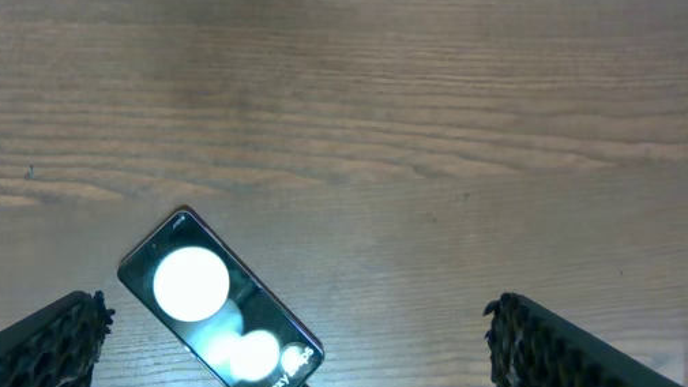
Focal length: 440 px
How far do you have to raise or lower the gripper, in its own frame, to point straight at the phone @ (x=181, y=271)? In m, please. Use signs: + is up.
-0.149
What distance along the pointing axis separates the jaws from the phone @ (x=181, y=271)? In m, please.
0.193
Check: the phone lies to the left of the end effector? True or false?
true
